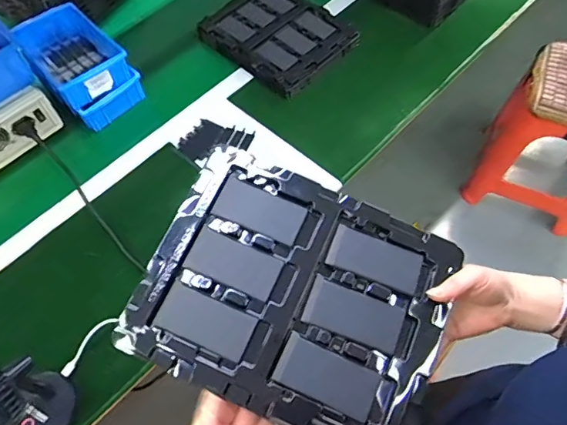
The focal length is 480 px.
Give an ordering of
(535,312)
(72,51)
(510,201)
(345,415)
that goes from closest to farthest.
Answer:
(345,415) < (535,312) < (72,51) < (510,201)

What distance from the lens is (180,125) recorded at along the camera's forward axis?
96.4 centimetres

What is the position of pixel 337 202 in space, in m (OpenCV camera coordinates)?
(0.054, -0.010, 0.476)

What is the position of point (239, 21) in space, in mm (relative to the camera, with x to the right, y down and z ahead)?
(-100, -439, 1099)

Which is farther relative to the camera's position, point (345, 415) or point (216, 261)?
point (216, 261)

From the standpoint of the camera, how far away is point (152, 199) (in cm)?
89.4

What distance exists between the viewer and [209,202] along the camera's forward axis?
1.566 ft

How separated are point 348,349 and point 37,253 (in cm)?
63.0

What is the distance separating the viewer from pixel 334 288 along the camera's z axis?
0.448 meters

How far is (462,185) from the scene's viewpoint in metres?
1.770

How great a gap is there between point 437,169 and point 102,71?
124.3 cm

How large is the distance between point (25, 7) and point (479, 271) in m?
1.088

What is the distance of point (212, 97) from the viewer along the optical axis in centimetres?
98.3

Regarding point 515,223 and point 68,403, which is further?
point 515,223

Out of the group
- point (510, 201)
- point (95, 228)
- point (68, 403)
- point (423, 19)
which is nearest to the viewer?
point (68, 403)

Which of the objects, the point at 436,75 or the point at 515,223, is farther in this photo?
the point at 515,223

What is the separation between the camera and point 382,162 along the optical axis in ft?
5.823

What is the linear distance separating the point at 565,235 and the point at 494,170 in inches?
15.10

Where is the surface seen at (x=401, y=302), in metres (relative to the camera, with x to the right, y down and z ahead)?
(0.111, 0.084, 0.443)

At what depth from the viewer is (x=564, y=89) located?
1.430 m

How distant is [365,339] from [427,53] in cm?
110.3

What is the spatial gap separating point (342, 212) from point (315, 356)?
140 millimetres

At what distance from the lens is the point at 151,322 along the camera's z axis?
438 millimetres
